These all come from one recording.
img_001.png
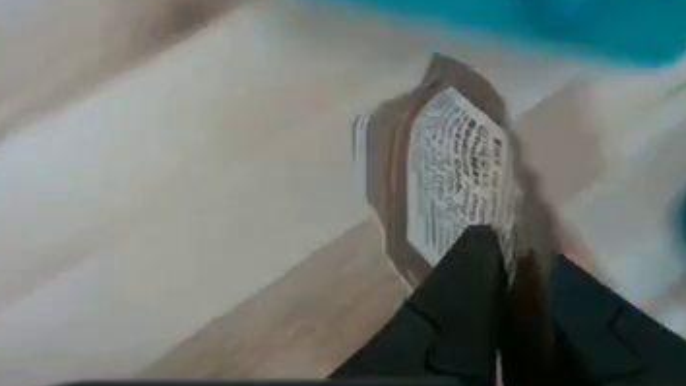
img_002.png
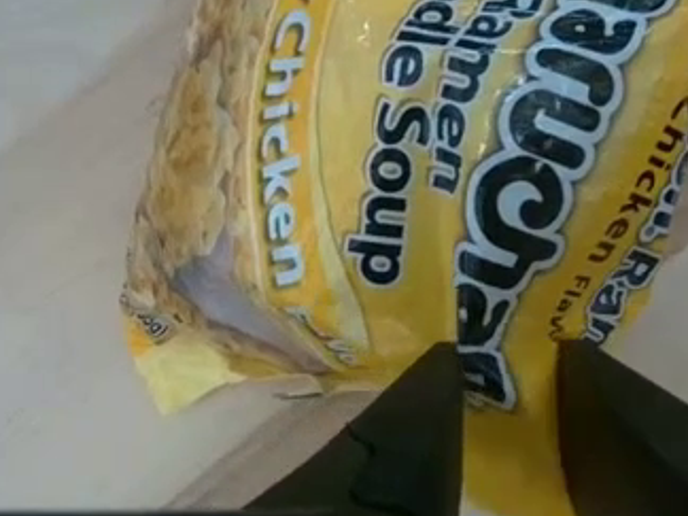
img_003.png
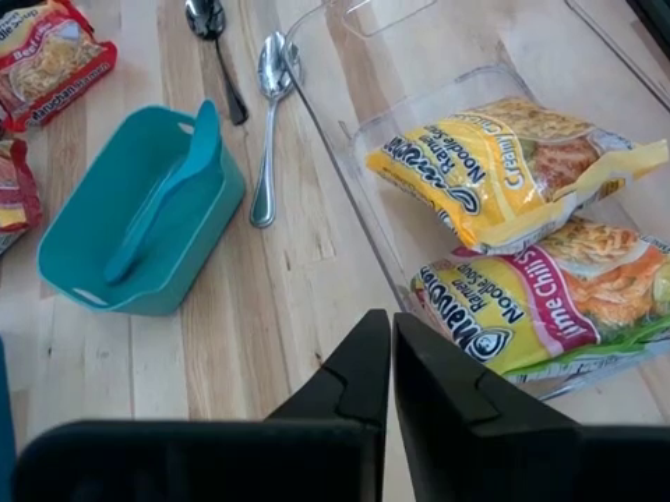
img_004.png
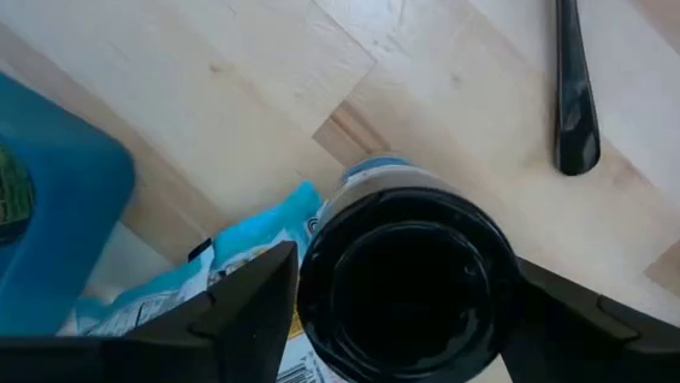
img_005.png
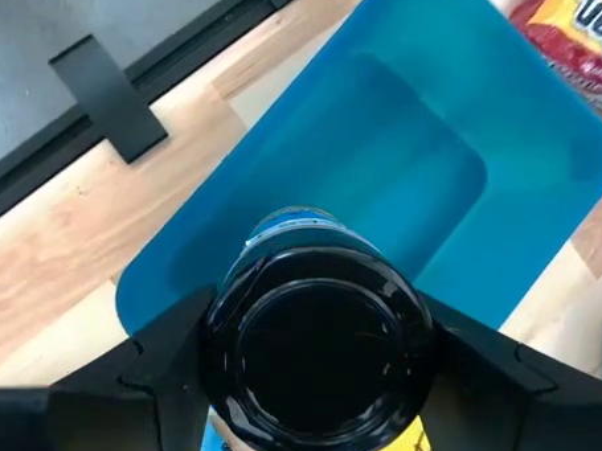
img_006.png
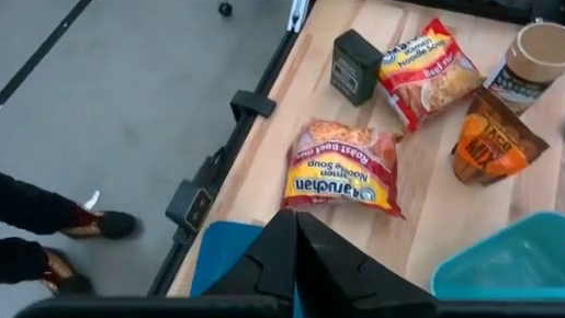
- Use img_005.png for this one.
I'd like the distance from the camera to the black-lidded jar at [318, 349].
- 7.9 cm
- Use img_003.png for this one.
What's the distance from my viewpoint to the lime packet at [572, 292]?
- 19.9 cm
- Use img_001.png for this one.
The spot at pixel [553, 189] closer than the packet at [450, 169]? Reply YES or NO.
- NO
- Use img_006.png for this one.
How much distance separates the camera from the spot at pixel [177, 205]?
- 37.9 cm
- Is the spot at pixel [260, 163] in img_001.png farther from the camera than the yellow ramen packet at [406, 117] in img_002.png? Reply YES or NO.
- YES
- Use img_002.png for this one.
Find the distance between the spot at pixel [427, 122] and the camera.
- 9.7 cm
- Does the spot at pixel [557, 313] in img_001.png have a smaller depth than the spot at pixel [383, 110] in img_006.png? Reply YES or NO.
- YES
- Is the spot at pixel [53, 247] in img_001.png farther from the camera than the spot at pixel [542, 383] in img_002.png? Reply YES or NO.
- YES
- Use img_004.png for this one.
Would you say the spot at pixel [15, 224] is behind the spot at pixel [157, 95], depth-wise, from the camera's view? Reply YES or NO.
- NO
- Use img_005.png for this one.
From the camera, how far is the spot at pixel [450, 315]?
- 8.8 cm
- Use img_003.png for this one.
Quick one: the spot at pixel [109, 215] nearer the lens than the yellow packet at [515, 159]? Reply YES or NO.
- NO
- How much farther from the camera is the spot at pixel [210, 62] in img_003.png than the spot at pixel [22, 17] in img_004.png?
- 27.5 cm
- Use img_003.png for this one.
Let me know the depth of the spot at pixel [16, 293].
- 41.0 cm
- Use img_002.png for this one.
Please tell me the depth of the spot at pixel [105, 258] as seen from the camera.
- 18.5 cm
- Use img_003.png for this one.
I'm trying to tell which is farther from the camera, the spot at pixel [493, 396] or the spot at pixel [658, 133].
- The spot at pixel [658, 133]
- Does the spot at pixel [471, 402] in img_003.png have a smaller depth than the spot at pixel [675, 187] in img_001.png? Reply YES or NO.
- YES
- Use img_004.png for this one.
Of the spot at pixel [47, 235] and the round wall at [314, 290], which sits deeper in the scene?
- The spot at pixel [47, 235]
